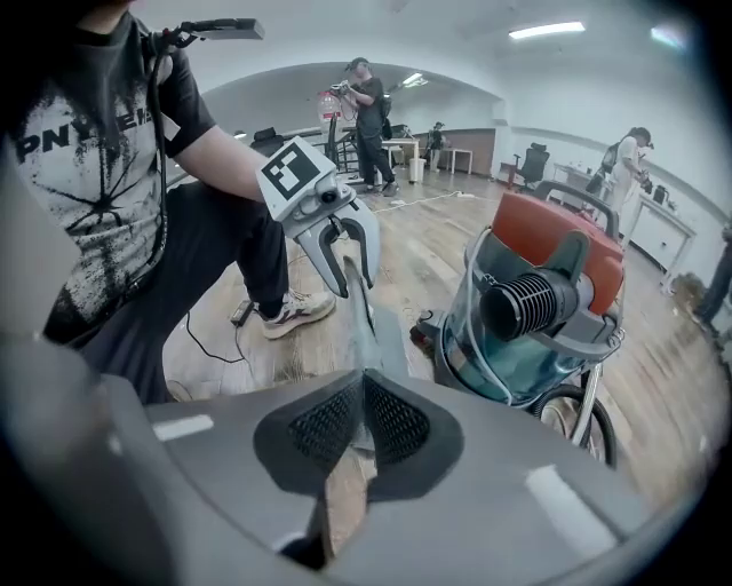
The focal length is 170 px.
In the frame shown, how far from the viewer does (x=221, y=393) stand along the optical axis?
1.288 feet

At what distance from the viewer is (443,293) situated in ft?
2.153

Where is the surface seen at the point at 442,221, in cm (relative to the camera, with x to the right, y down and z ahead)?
(58.4, -49.6, 122.6)

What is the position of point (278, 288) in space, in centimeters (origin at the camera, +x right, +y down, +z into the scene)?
(-25.2, 1.0, 46.2)

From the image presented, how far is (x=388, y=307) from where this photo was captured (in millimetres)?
625

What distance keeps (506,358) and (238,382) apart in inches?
26.79

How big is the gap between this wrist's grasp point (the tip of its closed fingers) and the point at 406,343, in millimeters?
441

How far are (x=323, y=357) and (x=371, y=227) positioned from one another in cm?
42.4

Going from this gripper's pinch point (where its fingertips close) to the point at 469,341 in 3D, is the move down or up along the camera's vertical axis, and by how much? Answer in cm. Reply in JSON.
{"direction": "down", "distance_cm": 4.8}

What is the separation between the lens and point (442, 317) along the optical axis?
442 mm

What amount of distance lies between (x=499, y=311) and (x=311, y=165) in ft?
0.794

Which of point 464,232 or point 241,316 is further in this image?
point 464,232

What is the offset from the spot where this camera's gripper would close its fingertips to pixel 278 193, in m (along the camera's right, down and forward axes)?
(-0.096, -0.160, 0.068)

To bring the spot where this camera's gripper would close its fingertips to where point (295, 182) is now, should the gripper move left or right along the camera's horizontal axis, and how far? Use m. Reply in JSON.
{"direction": "left", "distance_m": 0.075}

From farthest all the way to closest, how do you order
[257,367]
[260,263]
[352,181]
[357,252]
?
[352,181], [357,252], [257,367], [260,263]

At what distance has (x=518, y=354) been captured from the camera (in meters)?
0.200

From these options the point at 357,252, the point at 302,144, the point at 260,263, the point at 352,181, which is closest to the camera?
the point at 302,144

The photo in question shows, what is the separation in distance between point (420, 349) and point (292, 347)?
15.95 inches

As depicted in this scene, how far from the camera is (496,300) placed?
0.124 m

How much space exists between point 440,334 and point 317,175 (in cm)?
41.8

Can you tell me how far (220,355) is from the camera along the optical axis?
49.4cm

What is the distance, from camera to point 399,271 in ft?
2.566

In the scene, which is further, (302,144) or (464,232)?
(464,232)

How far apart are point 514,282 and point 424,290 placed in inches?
22.32

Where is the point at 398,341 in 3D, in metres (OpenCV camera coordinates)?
(0.098, 0.170, 0.505)

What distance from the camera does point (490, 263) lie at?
21.7 cm

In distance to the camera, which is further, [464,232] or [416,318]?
[464,232]
